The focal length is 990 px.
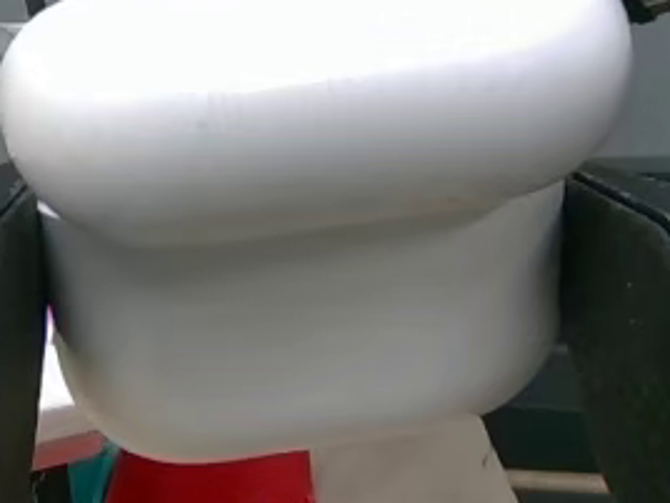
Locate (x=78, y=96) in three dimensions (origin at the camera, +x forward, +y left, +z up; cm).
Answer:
(7.4, 2.0, 1.2)

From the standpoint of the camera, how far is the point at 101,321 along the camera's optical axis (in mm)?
94

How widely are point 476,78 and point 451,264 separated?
0.066ft

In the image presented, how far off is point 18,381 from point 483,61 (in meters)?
0.048

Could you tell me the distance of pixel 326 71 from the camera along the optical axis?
0.252ft

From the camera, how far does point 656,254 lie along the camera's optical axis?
8.2 centimetres

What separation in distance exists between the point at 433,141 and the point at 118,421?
4.3 cm

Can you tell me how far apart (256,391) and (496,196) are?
0.097 feet

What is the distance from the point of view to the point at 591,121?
8.1cm

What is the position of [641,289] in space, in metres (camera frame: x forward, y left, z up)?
(0.084, -0.024, -0.003)

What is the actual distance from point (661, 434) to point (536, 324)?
20 millimetres

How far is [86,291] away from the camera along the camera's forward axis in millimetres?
92

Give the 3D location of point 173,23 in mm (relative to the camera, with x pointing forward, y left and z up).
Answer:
(77, 13, 18)

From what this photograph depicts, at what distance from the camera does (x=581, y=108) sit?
8.0 cm

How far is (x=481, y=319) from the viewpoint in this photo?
0.310 feet

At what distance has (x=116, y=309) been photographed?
9.3 centimetres

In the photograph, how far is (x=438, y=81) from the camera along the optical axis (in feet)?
0.254
